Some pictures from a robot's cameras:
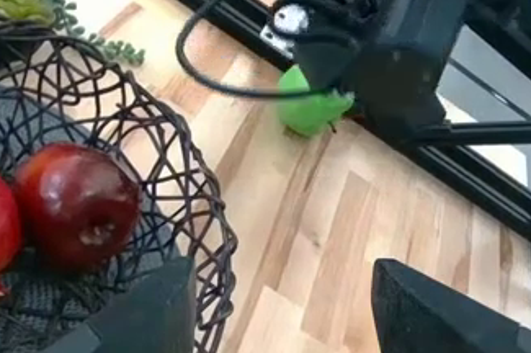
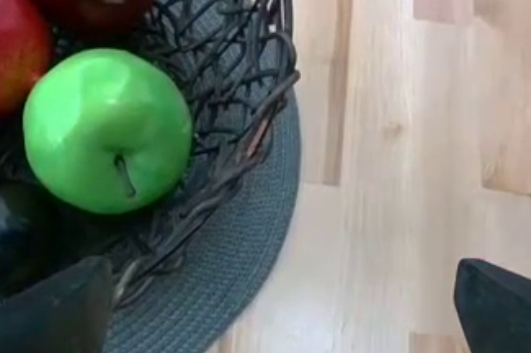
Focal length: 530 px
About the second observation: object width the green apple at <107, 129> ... 79 mm
